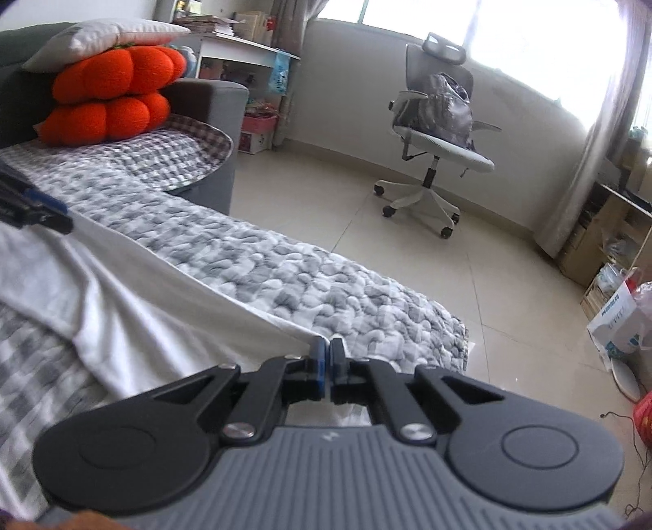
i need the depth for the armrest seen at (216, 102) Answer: 69.0 centimetres
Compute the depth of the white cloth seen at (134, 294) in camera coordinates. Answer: 17.5 centimetres
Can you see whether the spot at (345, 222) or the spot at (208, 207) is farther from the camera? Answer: The spot at (345, 222)
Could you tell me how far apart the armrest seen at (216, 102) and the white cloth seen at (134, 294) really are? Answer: 71.9 centimetres
